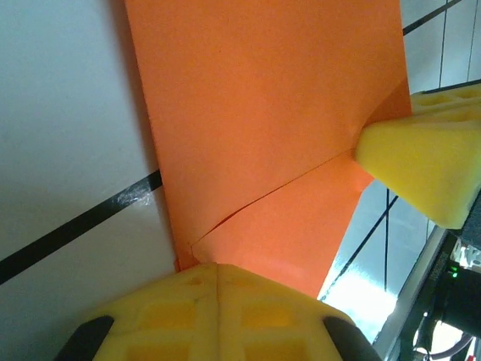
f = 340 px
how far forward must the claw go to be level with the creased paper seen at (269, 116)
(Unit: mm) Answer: 25
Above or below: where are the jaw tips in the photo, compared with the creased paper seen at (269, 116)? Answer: below
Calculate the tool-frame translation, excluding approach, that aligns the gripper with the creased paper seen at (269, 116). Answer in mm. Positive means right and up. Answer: [16, 40]
